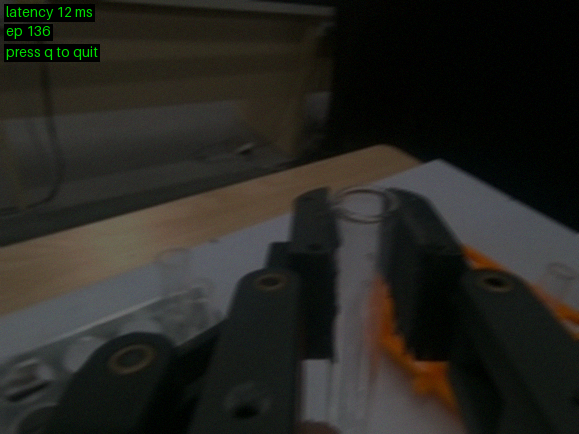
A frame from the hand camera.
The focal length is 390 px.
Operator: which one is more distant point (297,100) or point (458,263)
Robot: point (297,100)
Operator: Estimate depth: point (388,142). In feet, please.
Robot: 4.8
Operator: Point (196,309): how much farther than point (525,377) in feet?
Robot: 0.5
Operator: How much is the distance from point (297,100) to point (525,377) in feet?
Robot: 6.1
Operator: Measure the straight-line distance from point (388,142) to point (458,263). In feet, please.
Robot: 4.8
